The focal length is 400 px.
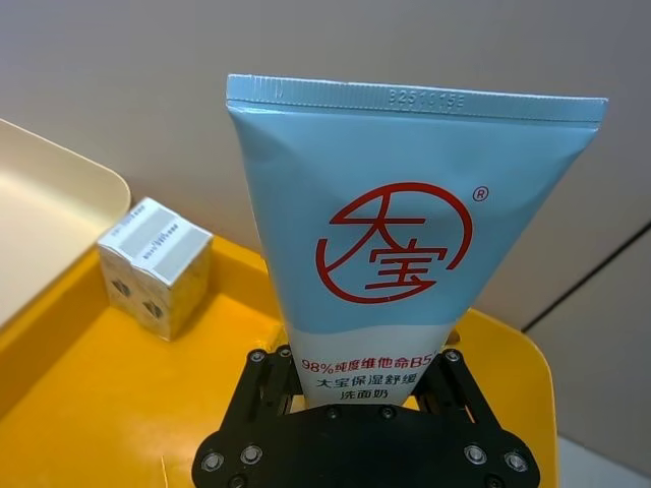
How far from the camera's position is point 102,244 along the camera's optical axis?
30.5 cm

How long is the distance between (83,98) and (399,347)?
35.4cm

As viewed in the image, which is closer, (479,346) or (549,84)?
(549,84)

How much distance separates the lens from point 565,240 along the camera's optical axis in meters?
0.259

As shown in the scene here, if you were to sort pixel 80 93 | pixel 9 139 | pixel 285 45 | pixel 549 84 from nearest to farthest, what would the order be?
pixel 549 84
pixel 285 45
pixel 80 93
pixel 9 139

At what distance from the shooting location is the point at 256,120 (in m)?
0.072

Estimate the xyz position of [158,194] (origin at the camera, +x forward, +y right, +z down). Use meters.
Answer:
(0.387, -0.164, -0.048)

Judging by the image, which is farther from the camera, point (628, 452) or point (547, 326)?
point (628, 452)

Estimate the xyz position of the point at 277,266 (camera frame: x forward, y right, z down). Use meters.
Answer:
(0.098, -0.012, 0.006)

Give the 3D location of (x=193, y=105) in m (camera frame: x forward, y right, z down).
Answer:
(0.299, -0.100, -0.105)

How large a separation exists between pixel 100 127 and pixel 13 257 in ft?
0.534

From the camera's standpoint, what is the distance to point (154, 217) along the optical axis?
0.331 m

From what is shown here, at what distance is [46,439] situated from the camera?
303 millimetres

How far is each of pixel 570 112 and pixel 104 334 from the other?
1.288 feet

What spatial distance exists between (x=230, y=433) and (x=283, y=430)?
0.051 ft

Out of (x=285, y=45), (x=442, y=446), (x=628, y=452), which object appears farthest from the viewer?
(x=628, y=452)

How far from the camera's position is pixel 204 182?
1.151 feet

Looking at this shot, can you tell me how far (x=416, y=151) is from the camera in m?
0.077

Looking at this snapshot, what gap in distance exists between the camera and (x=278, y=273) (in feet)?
0.327

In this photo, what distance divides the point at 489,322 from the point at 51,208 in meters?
0.461

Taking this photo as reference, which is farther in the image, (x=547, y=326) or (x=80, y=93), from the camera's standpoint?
(x=80, y=93)

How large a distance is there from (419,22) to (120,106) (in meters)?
0.252

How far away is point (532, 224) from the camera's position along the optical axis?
0.857 feet
